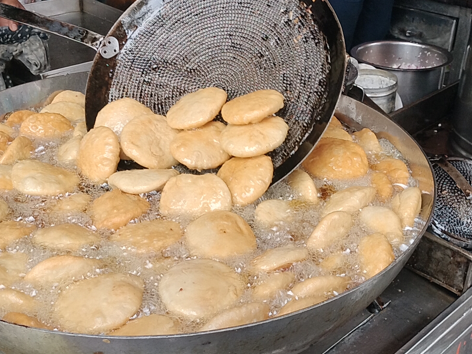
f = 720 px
The cloth rag seen at <17, 50> and the metal slotted skimmer seen at <218, 45> differ in depth, and the closer of them is the metal slotted skimmer.
The stainless steel container seen at <407, 65> and the metal slotted skimmer seen at <218, 45> are 1.07 metres apart.
The true length of the stainless steel container seen at <407, 65>, not its pixel size, is 0.27 metres.
